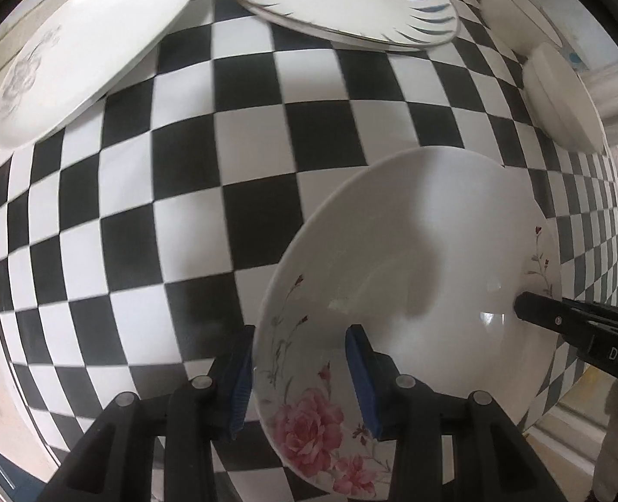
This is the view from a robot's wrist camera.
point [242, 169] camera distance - 149 mm
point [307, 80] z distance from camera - 155 mm
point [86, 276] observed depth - 133 mm
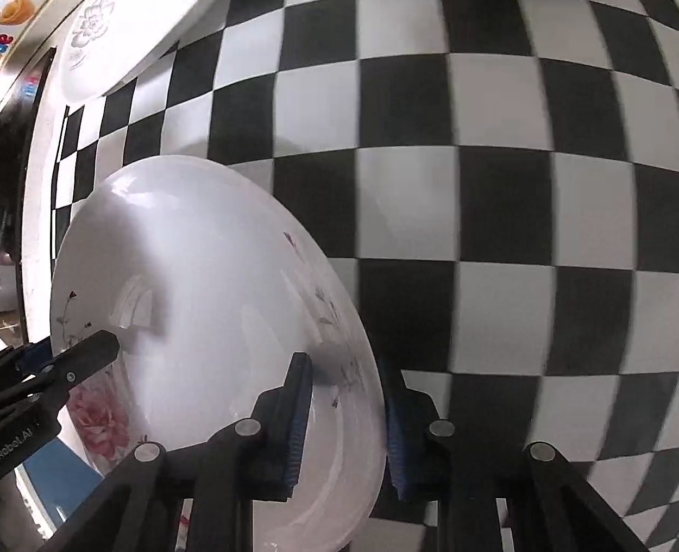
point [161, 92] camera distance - 155 mm
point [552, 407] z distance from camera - 108 mm
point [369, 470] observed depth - 95 mm
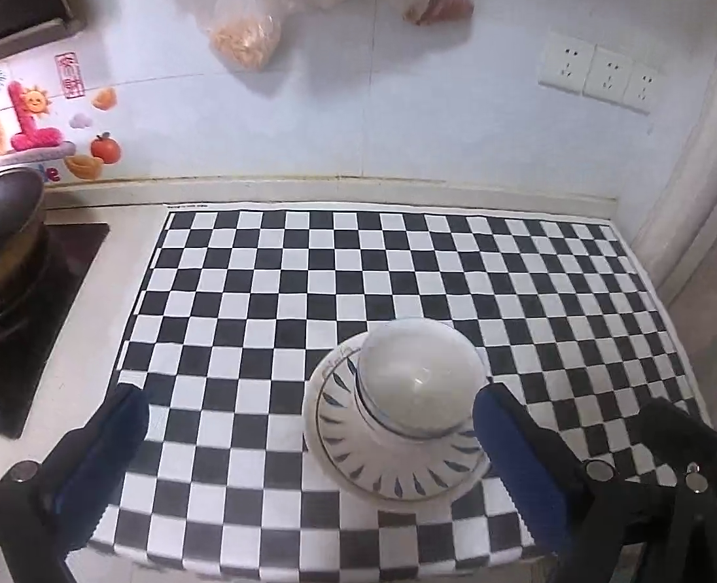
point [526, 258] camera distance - 579 mm
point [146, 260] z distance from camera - 489 mm
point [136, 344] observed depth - 407 mm
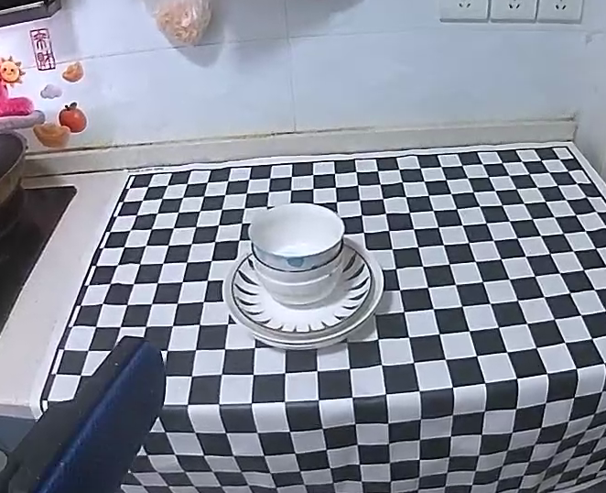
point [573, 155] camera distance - 912 mm
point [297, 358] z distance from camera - 637 mm
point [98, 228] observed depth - 870 mm
